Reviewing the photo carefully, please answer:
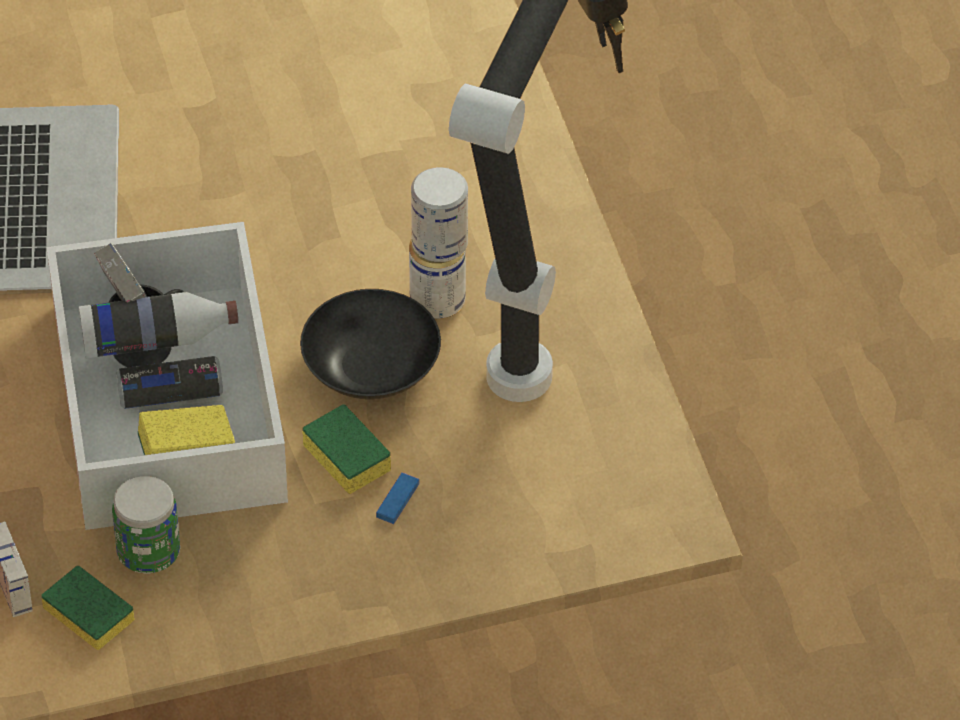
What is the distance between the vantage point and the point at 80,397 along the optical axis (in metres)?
5.266

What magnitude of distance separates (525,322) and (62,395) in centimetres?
62.0

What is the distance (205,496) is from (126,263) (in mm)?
376

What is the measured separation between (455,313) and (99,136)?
584mm

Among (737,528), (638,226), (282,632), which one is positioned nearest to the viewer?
(282,632)

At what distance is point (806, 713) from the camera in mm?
5842

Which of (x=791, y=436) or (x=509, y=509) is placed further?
(x=791, y=436)

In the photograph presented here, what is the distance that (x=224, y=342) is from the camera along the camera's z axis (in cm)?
532.7

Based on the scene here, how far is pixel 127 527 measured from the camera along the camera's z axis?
501.8 centimetres

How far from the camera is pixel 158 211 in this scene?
5.481 meters

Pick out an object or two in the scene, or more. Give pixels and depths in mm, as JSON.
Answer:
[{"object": "block", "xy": [397, 498], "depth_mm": 5146}, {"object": "box", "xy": [119, 274], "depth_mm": 5200}]

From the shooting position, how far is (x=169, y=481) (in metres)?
5.084

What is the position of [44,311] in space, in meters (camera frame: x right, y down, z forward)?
(-0.579, -0.065, 5.365)

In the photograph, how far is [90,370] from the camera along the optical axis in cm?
529.6

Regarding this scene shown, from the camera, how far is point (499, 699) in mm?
5858

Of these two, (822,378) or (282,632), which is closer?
(282,632)

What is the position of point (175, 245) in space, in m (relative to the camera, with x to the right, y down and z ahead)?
(-0.400, -0.151, 5.304)

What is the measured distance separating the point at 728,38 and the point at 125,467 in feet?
6.560
